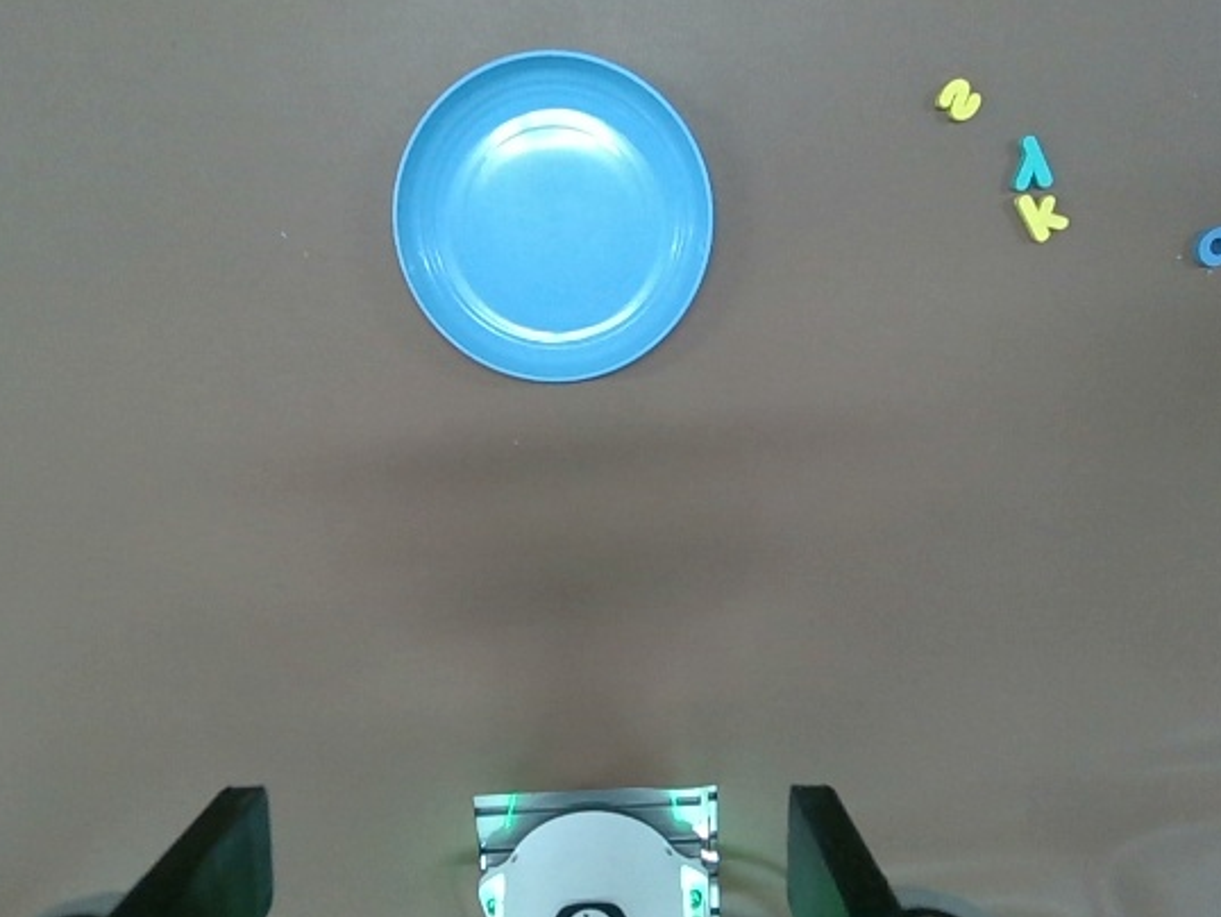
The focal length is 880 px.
- the blue plate span across: 19.7 centimetres
